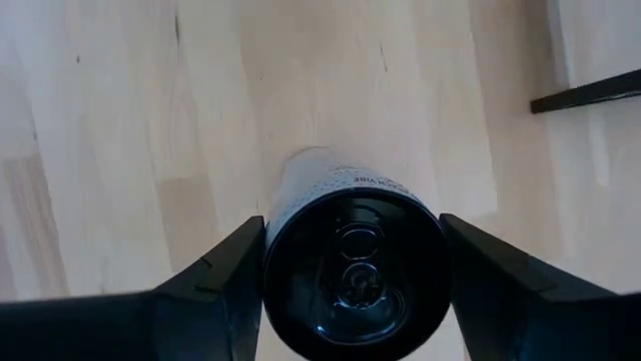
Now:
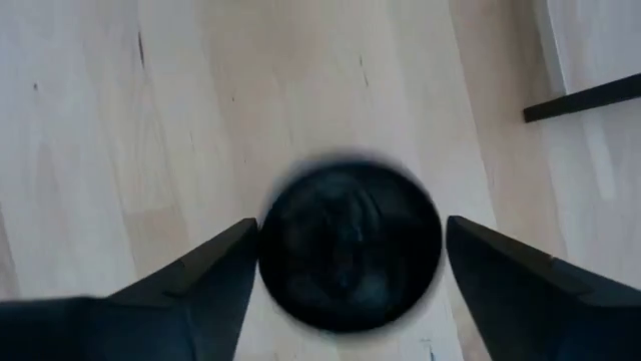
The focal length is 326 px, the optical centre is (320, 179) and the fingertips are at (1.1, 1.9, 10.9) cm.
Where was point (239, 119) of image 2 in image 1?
[265, 99]
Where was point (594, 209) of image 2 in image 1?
[591, 197]
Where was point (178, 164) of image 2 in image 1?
[207, 138]
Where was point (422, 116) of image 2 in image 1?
[435, 105]
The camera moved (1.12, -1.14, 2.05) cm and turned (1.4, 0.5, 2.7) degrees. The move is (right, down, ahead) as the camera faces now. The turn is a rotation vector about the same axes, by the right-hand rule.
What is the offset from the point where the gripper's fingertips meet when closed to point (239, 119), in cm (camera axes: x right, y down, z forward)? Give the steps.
Same point in image 1: (265, 99)
Lens distortion: small
With the camera's turn undone = (265, 99) rotated by (-1.4, -0.5, -2.7) degrees = (259, 110)
Shift in x = 259 - 239 = 20 px
Pixels from centre = 259 - 320 = -61 px
Depth = (focal length * move right - pixels from centre * move ahead) / shift = (326 * 1.12 - (-61) * 2.05) / 20 = (365.12 - (-125.05)) / 20 = 490.17 / 20 = 24.5 cm
Right of the camera = (x - centre x) * depth / focal length = (239 - 320) * 24.5 / 326 = -6.1 cm
Down from the camera = (y - centre y) * depth / focal length = (119 - 179) * 24.5 / 326 = -4.5 cm
From the fingertips = (right, down, depth) - fingertips = (-6.1, -4.5, 24.5) - (1.1, 1.9, 10.9) = (-7.2, -6.4, 13.6) cm
If I closed now, would that point be between the fingertips? no
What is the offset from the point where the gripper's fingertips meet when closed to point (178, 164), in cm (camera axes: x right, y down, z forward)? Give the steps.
Same point in image 1: (207, 138)
Lens distortion: small
With the camera's turn undone = (207, 138) rotated by (-1.4, -0.5, -2.7) degrees = (202, 151)
Shift in x = 202 - 178 = 24 px
Pixels from centre = 202 - 320 = -118 px
Depth = (focal length * move right - pixels from centre * move ahead) / shift = (326 * 1.12 - (-118) * 2.05) / 24 = (365.12 - (-241.9)) / 24 = 607.02 / 24 = 25.3 cm
Right of the camera = (x - centre x) * depth / focal length = (178 - 320) * 25.3 / 326 = -11.0 cm
Down from the camera = (y - centre y) * depth / focal length = (164 - 179) * 25.3 / 326 = -1.2 cm
From the fingertips = (right, down, depth) - fingertips = (-11.0, -1.2, 25.3) - (1.1, 1.9, 10.9) = (-12.1, -3.1, 14.4) cm
If I closed now, would that point be between the fingertips? no
